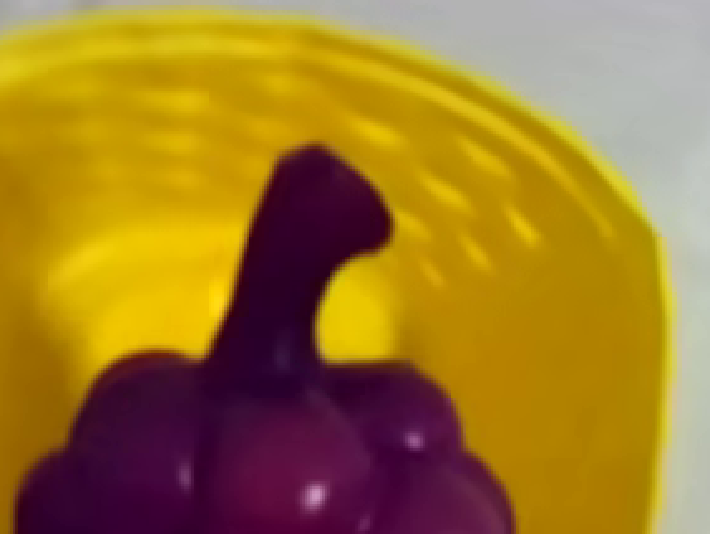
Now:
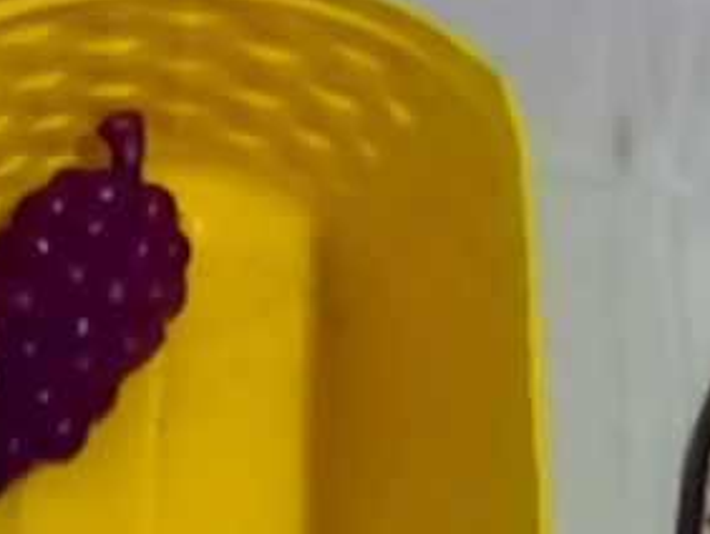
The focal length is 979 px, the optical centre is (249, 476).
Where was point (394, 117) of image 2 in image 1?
[514, 230]
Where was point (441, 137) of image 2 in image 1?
[567, 272]
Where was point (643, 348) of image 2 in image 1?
out of view
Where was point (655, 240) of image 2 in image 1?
out of view
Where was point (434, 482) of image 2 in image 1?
out of view
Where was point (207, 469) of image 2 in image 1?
out of view
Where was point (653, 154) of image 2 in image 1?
out of view
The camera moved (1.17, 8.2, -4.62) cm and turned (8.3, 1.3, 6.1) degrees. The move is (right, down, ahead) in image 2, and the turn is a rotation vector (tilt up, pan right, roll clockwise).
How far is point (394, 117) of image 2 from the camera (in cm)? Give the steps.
Match in image 1: (514, 230)
Lens distortion: too large to triangulate
Estimated depth ≈ 30.7 cm
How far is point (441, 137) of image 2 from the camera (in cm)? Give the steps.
Match in image 1: (567, 272)
Lens distortion: too large to triangulate
Estimated depth ≈ 29.4 cm
